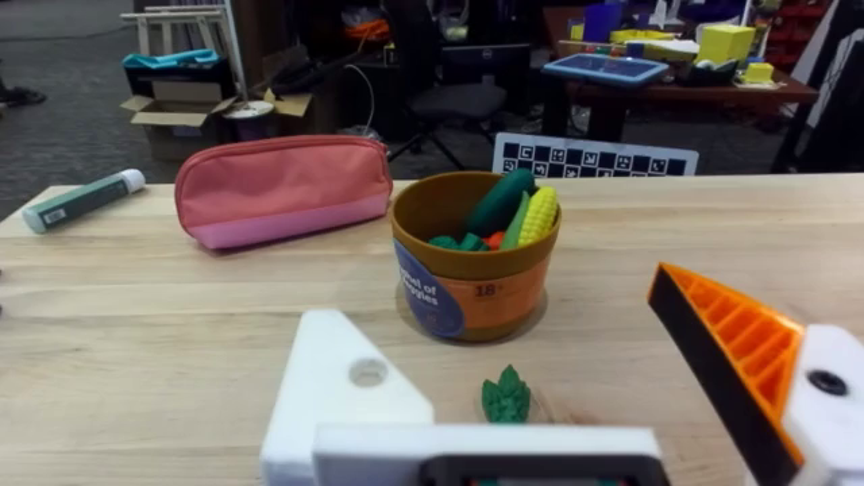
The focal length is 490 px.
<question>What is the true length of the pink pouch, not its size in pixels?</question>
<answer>Roughly 237 mm at its longest.</answer>
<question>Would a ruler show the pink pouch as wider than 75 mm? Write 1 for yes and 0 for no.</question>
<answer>1</answer>
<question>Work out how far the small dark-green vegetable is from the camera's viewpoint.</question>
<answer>Roughly 348 mm from the viewpoint.</answer>
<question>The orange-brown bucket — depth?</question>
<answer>I'd say 360 mm.</answer>
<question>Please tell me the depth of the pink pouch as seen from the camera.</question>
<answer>Maybe 551 mm.</answer>
